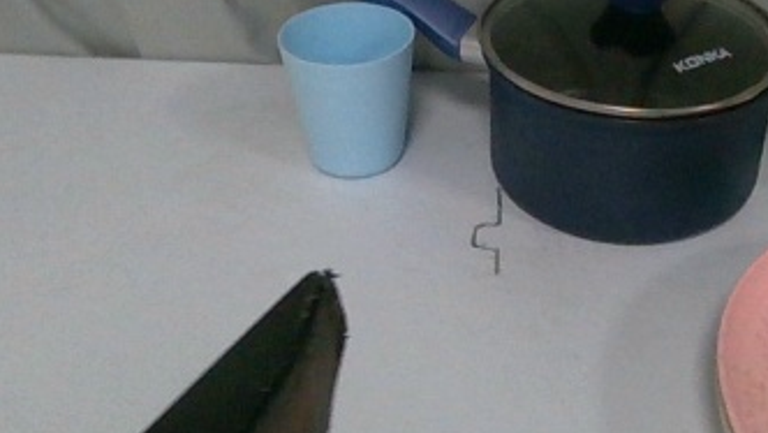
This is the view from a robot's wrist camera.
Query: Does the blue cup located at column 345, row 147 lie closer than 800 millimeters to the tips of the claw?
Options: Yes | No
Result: Yes
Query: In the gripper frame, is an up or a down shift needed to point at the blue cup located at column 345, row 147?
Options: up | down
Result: down
